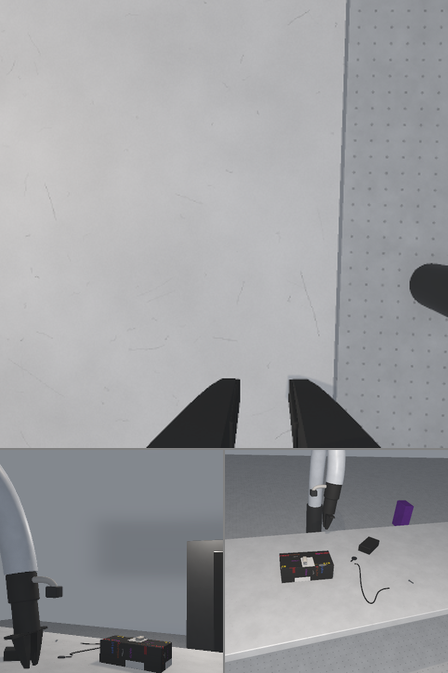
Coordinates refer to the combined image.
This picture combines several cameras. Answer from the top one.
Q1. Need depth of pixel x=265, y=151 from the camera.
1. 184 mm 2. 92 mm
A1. 1.

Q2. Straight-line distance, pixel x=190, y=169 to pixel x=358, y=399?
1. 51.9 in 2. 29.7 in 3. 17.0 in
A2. 2.

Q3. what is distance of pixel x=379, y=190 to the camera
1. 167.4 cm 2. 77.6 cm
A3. 2.

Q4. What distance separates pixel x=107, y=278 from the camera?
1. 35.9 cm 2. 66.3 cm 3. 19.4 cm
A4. 3.

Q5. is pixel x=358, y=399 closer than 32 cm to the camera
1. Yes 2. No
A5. 2.

